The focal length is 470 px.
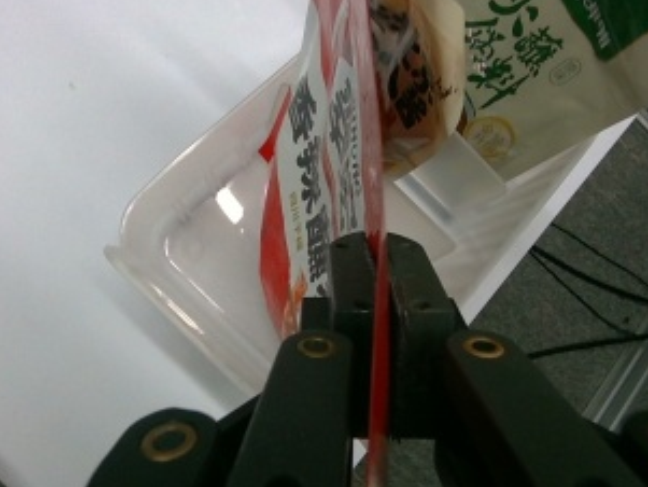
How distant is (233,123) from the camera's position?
0.848ft

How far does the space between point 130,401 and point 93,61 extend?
0.664 feet

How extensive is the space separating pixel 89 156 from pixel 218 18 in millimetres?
122

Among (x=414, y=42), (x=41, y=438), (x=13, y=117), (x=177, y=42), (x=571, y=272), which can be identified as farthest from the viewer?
(x=571, y=272)

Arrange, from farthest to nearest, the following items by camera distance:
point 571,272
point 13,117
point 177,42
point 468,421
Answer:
point 571,272
point 177,42
point 13,117
point 468,421

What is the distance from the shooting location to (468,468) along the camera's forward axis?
6.5 cm

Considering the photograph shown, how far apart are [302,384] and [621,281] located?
3.920ft

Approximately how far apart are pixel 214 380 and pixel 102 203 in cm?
12.0

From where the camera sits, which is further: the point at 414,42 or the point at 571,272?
the point at 571,272

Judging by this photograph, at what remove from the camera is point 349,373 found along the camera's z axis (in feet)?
0.222

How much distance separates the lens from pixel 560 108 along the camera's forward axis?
233mm

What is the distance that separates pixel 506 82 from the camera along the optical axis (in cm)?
24.7

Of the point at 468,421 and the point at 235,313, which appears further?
the point at 235,313

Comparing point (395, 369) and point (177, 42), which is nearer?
point (395, 369)

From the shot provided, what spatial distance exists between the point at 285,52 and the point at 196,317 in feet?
0.593

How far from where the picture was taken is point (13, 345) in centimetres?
24.9

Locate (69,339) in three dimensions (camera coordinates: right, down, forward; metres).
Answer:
(-0.138, 0.052, 0.255)

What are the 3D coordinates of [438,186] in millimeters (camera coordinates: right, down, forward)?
(75, -37, 306)

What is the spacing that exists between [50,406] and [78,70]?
0.194 m

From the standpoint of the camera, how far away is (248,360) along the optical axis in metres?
0.273

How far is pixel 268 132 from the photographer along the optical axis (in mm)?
289

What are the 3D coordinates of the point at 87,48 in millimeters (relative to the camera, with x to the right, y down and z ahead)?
(-145, -119, 285)

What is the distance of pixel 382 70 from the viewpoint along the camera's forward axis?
8.08 inches
